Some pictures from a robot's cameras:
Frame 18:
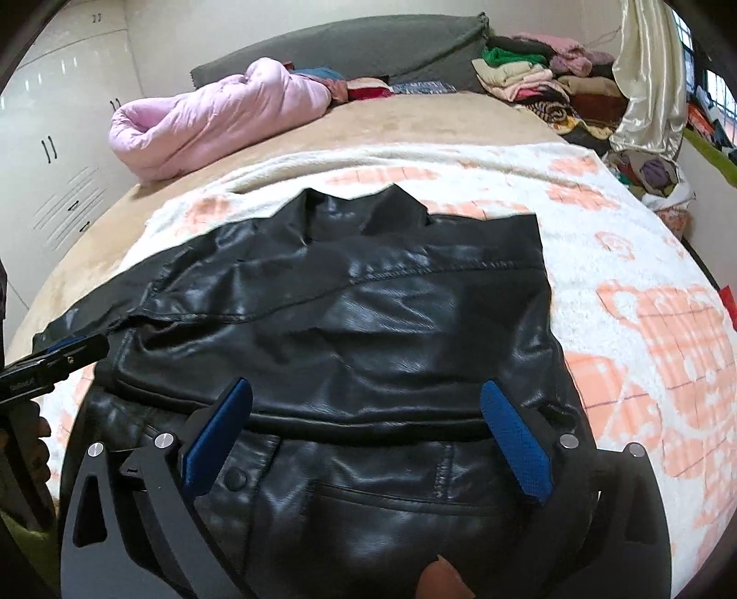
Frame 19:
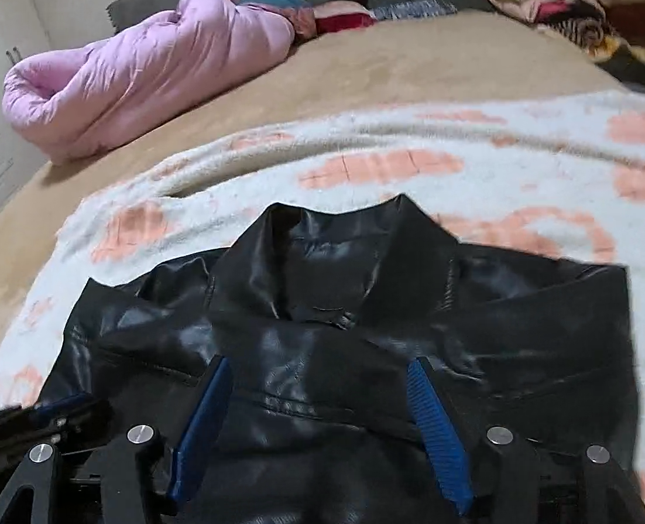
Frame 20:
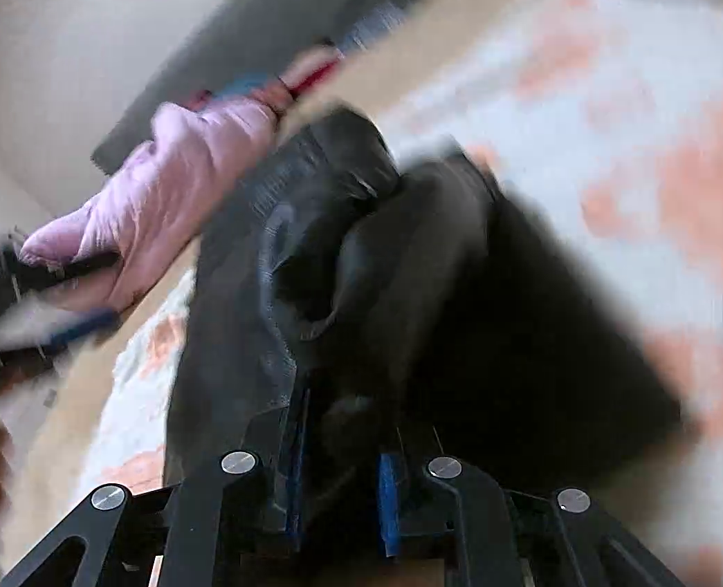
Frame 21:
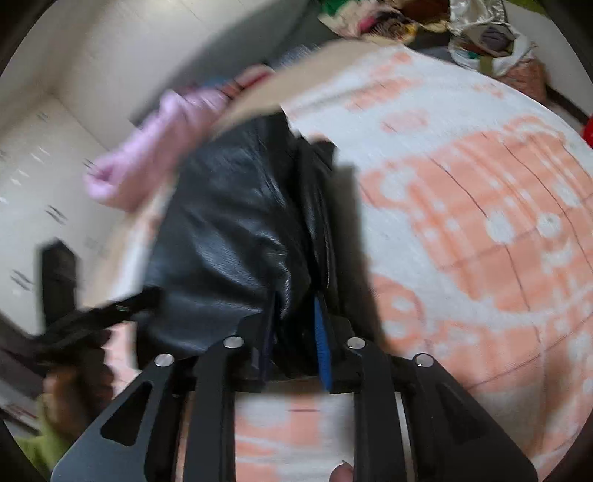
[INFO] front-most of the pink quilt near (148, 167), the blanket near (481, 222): The blanket
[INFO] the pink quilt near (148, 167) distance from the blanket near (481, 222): 48.7 inches
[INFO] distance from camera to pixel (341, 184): 9.5 inches
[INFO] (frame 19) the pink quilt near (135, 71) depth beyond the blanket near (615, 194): 18.0 inches
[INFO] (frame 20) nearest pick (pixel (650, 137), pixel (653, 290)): Pixel (653, 290)
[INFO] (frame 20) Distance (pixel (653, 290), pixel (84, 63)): 110.9 inches
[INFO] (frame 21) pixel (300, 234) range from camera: 5.9 inches
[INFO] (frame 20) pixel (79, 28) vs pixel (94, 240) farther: Pixel (79, 28)
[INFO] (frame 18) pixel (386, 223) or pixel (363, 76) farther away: Pixel (363, 76)
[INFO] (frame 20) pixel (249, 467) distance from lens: 3.0 inches
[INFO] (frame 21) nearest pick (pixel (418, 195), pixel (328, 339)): Pixel (328, 339)
